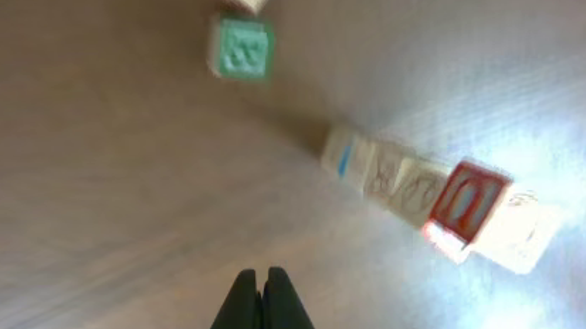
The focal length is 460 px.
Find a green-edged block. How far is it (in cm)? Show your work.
Pixel: (241, 51)
Edge pixels: (212, 44), (273, 53)
Size in the image = sqrt((273 - 212)^2 + (53 - 44)^2) = 62 px
Actual size: about 3.3 cm
Depth = focal length * actual size / size in the image = 460 * 3.3 / 62 = 24.5 cm
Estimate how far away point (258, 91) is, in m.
0.286
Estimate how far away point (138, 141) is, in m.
0.273
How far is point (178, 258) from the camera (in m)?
0.293
